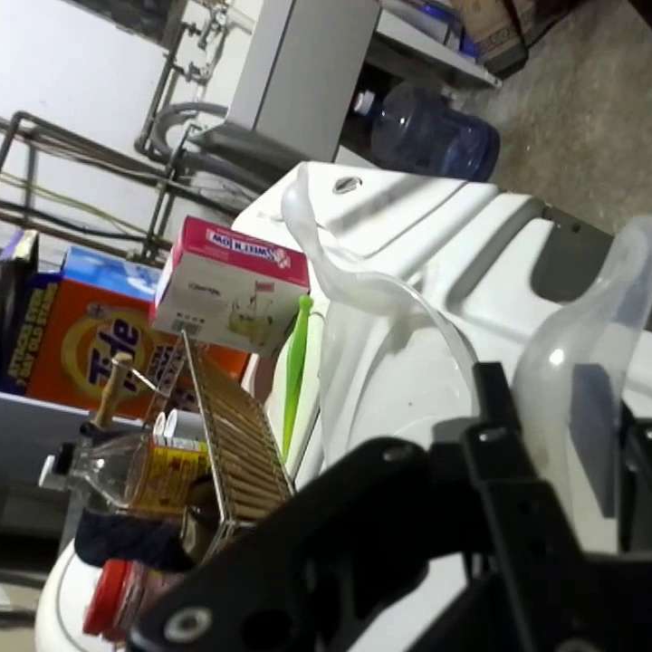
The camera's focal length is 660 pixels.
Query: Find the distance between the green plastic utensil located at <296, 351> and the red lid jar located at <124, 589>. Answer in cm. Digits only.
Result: 27.0
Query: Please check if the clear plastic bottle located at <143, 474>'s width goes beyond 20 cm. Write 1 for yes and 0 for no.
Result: 0
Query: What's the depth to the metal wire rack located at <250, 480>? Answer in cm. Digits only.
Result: 59.2
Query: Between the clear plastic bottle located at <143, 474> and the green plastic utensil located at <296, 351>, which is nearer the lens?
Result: clear plastic bottle
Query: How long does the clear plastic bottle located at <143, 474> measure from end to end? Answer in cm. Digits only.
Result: 13.2
